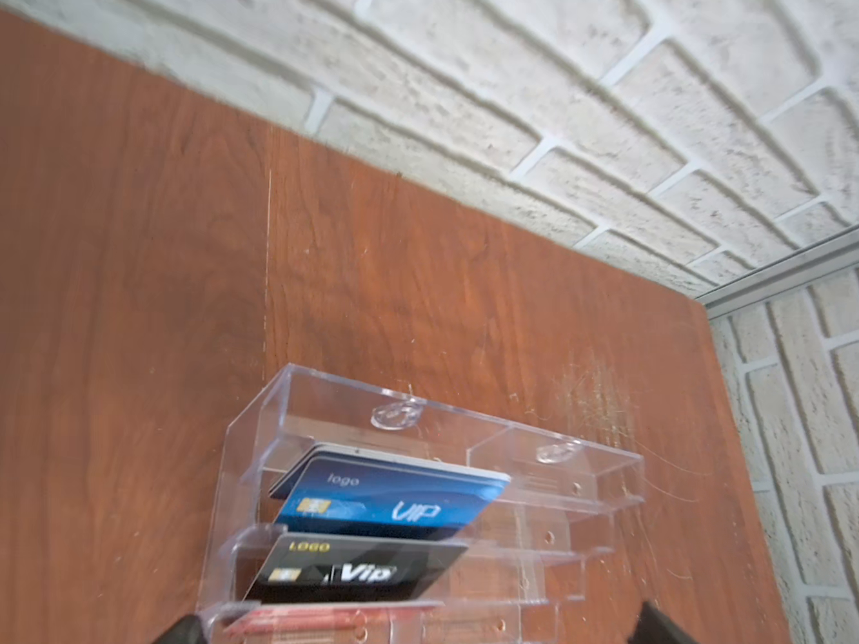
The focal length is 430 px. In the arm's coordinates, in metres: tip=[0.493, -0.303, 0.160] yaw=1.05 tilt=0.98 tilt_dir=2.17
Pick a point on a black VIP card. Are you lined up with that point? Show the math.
Black VIP card: at (318, 568)
Going straight down, the gripper lands at: (278, 597)
Offset right in the picture ~ 0.010 m
Offset up in the picture ~ 0.010 m
Picture right, in the arm's axes = (cos(yaw), sin(yaw)) = (cos(1.05), sin(1.05)) = (0.498, 0.867)
Picture up, in the arm's axes = (-sin(yaw), cos(yaw)) = (-0.867, 0.498)
Move = offset right * picture right + offset up * picture up = 0.010 * (0.498, 0.867) + 0.010 * (-0.867, 0.498) = (-0.004, 0.014) m
Target = tip + move = (0.493, -0.303) + (-0.004, 0.014) = (0.489, -0.289) m
Length of the move = sqrt((-0.004)**2 + 0.014**2) = 0.015 m
Lined up (within 0.02 m)? 0.015 < 0.02, so yes
